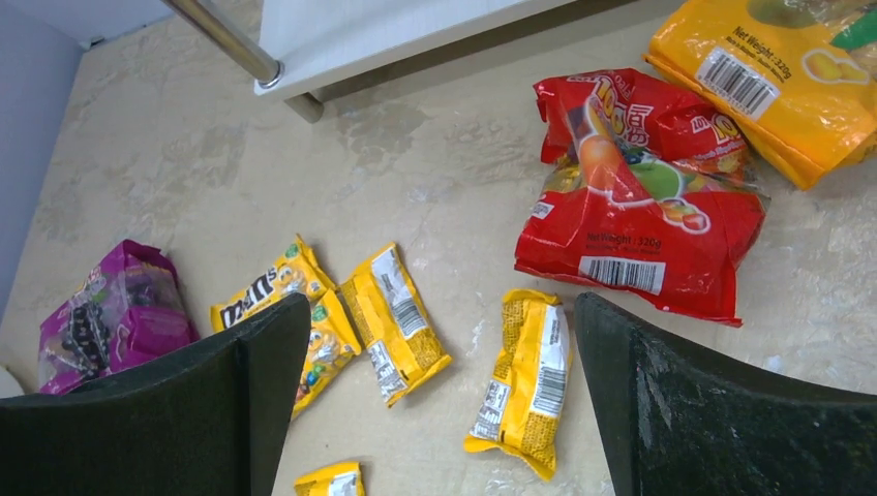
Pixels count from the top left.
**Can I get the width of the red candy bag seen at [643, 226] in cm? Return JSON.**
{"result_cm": 12.4}

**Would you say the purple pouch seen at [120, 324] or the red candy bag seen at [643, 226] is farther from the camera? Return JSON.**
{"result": "purple pouch"}

